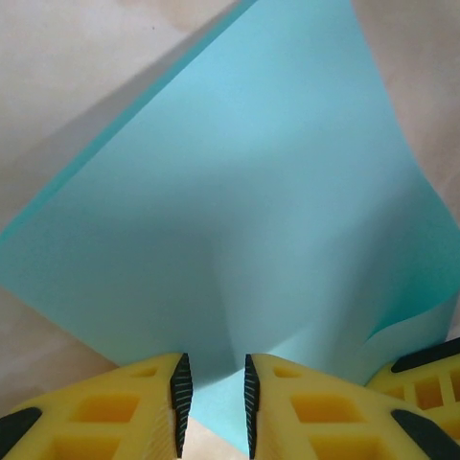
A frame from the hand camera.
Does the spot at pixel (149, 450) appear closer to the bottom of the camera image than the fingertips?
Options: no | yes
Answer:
yes
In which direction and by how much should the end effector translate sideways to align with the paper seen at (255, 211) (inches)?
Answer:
right by 0.4 in
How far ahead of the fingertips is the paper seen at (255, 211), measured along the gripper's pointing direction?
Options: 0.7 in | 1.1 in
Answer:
0.7 in
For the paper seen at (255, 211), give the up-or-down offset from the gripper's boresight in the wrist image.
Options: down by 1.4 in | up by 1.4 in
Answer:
up by 1.4 in
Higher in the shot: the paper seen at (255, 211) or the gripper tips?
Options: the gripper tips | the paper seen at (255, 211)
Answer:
the paper seen at (255, 211)
